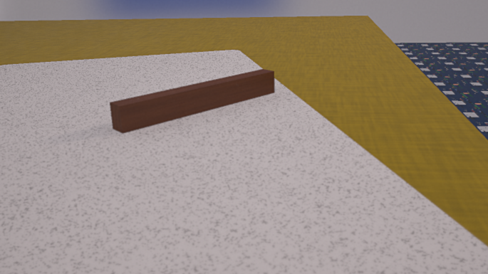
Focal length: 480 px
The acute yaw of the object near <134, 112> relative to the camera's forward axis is 49°.
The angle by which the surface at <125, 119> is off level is 90°.
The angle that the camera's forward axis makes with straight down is 70°.
